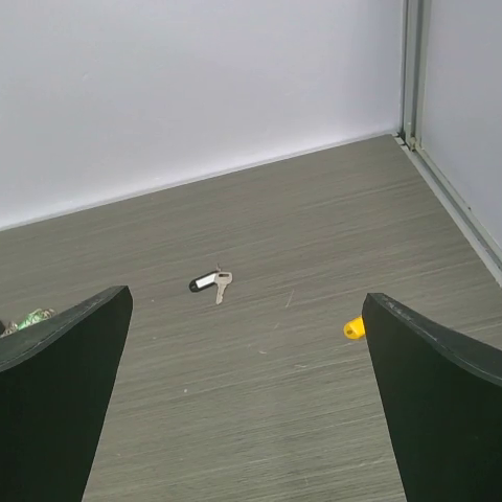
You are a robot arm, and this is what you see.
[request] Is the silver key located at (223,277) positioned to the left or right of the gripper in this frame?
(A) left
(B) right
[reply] (A) left
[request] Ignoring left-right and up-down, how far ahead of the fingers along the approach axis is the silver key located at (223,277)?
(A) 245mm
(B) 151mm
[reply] (A) 245mm
